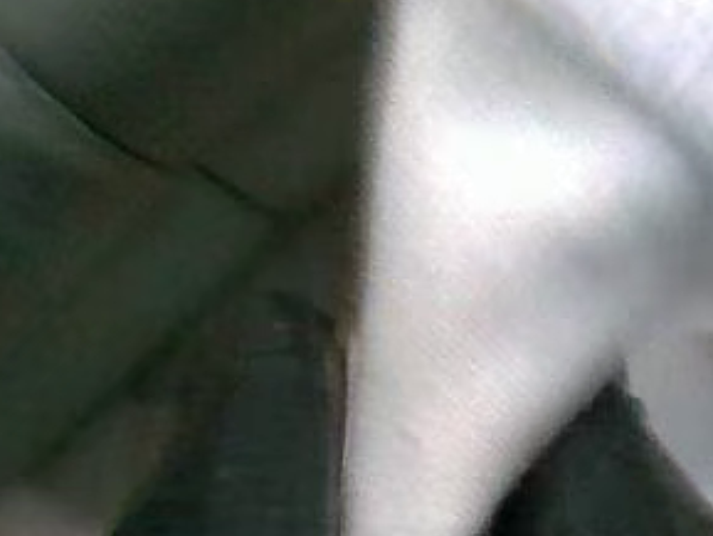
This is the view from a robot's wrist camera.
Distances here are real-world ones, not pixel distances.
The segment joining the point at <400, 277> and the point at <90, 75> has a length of 48.9 centimetres.
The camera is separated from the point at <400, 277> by 6.4 centimetres.
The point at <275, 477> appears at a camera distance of 6.1 centimetres.
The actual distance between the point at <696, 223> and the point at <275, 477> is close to 3.2 centimetres.
